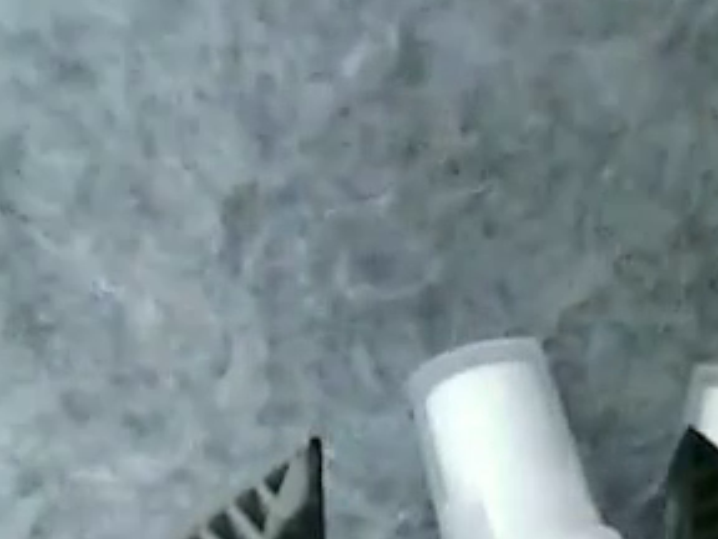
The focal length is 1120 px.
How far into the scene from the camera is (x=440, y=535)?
14.6 centimetres

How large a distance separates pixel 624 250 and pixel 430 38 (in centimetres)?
3.6

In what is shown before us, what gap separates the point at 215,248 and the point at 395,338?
0.025m

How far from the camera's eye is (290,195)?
0.142m

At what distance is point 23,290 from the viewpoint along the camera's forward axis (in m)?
0.144

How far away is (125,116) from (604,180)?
60 mm

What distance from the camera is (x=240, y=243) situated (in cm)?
14.3

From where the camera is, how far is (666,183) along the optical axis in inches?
5.53

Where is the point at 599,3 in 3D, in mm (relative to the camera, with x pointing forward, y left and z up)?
(139, -29, 32)

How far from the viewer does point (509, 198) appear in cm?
14.2

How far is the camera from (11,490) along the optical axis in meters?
0.147

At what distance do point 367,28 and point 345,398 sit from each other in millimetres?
46

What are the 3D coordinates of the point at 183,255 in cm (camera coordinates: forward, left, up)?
(14.3, 2.2, 0.2)

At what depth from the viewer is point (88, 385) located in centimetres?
14.5

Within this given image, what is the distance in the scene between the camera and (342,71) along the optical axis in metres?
0.141

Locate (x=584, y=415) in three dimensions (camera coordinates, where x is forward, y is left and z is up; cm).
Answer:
(14.4, -2.9, -1.9)

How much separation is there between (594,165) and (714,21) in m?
0.023

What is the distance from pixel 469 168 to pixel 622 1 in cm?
2.7
